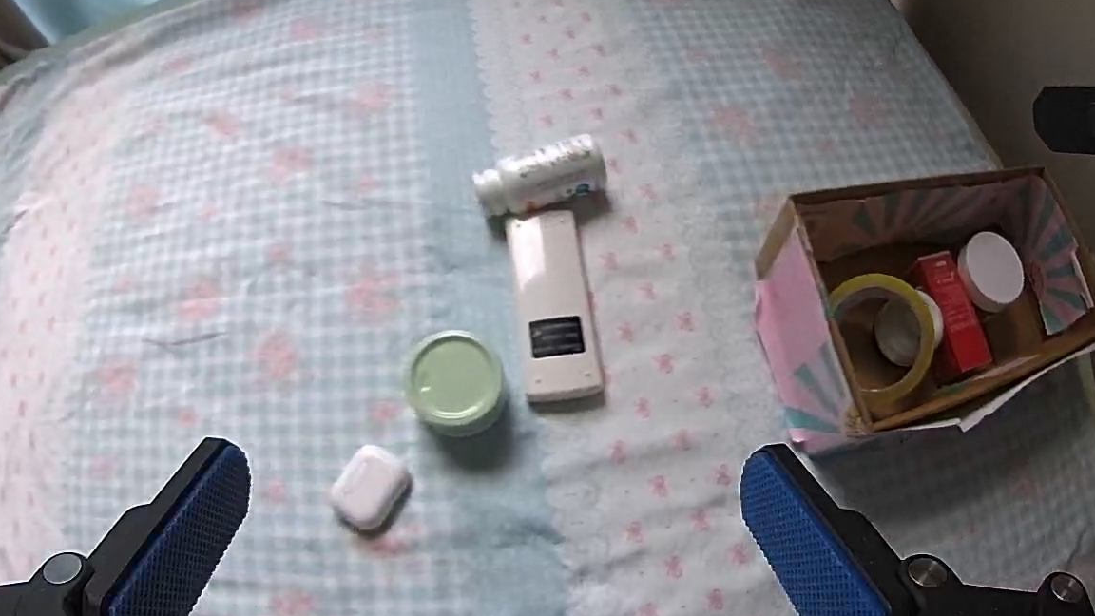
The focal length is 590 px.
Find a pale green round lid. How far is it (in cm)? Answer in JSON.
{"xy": [451, 373], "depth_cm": 39.6}
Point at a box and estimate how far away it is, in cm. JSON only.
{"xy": [837, 236], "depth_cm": 40.9}
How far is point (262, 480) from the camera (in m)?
0.399
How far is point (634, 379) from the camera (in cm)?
42.3
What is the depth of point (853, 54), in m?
0.554
